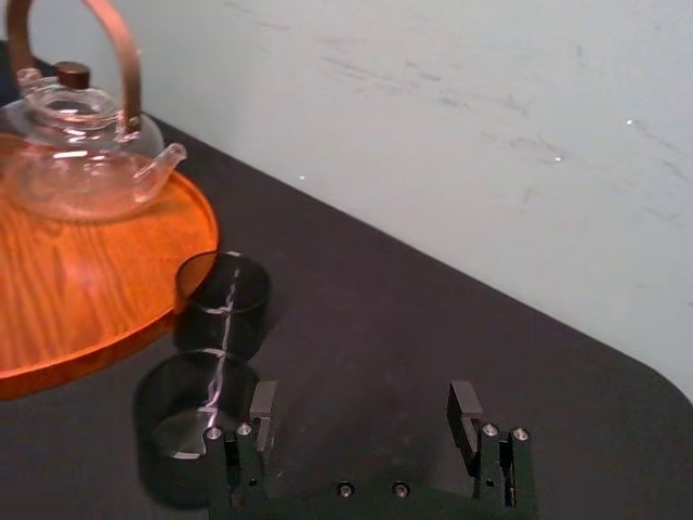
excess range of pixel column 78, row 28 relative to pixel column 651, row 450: 27.1 centimeters.
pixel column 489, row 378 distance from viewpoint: 36.4 centimeters.
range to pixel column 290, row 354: 32.9 centimeters.
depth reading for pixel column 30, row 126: 35.1 centimeters.
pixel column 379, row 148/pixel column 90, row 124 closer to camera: Pixel column 90, row 124.
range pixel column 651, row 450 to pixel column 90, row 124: 53.8 centimeters.
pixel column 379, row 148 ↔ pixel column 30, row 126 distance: 32.7 centimeters.
